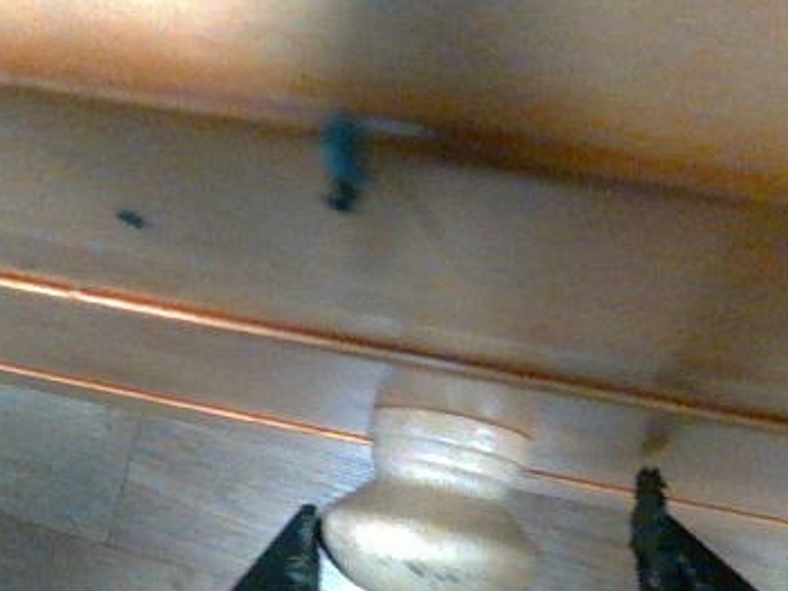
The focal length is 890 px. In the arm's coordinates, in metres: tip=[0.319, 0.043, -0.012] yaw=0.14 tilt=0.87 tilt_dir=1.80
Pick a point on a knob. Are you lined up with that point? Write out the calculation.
Knob: pixel (430, 536)
Where the gripper would land if it went straight down: (462, 528)
Error right in the picture: about -0.003 m
Error up in the picture: about -0.003 m
Picture right, in the arm's axes = (cos(yaw), sin(yaw)) = (cos(0.14), sin(0.14)) = (0.990, 0.140)
Picture up, in the arm's axes = (-sin(yaw), cos(yaw)) = (-0.140, 0.990)
Move = error right * picture right + error up * picture up = -0.003 * (0.990, 0.140) + (-0.003) * (-0.140, 0.990) = (-0.003, -0.003) m
Target = tip + move = (0.319, 0.043) + (-0.003, -0.003) = (0.316, 0.040) m
Length of the move = sqrt((-0.003)^2 + (-0.003)^2) = 0.004 m
Lined up (within 0.02 m)? 0.004 < 0.02, so yes
